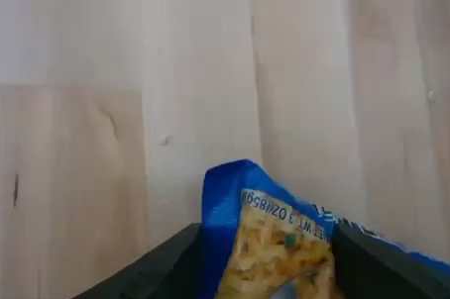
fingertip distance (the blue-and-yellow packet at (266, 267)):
2 centimetres.
